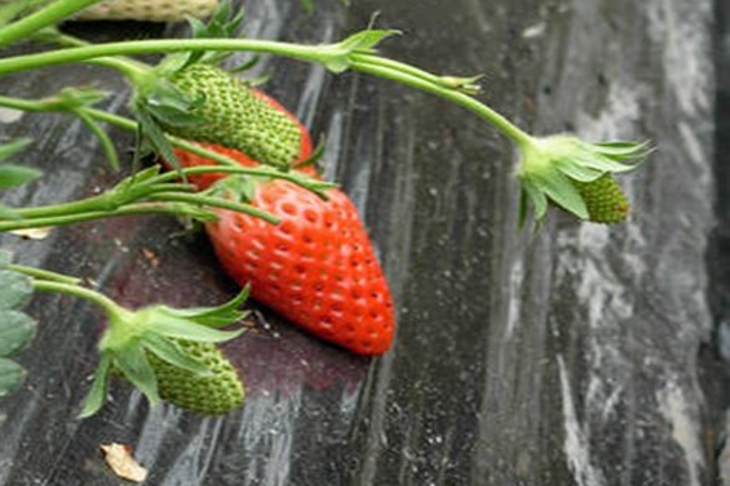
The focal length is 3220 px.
To grasp the strawberry calyx located at (171,356), the gripper must open about 20 millimetres.
